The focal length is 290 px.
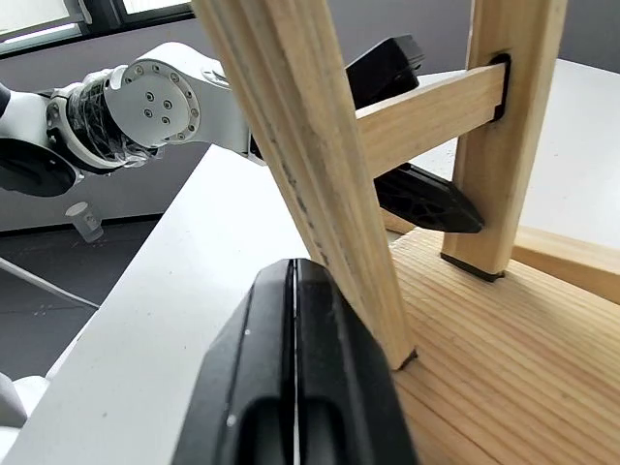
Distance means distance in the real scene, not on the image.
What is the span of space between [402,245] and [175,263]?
0.673ft

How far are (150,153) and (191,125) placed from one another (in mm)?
67

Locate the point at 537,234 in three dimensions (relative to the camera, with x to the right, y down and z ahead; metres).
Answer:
(0.174, -0.010, 0.218)

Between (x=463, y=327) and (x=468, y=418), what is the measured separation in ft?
0.157

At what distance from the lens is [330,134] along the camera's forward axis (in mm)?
72

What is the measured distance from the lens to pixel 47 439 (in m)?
0.167

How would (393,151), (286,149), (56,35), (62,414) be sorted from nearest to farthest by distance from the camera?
(286,149) < (393,151) < (62,414) < (56,35)

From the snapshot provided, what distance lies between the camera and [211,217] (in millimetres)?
340

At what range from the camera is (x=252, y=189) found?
1.255 feet

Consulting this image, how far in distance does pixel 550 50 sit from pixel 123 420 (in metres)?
0.281

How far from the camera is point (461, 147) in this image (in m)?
0.159

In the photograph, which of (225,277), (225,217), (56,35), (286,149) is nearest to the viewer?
(286,149)

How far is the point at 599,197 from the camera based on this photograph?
0.879ft

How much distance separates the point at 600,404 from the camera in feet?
0.395

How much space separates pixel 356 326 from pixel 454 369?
0.340ft

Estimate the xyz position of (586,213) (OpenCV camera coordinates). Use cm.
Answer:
(24.6, -3.0, 25.3)

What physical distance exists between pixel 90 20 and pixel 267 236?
1.463 m

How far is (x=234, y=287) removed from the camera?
0.245m

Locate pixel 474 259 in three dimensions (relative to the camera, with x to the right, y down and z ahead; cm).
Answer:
(10.8, 0.6, 18.4)

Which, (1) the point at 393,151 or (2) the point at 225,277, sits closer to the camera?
(1) the point at 393,151

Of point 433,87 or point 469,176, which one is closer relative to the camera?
point 433,87

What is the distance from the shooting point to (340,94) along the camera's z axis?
71mm

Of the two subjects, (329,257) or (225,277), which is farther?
(225,277)
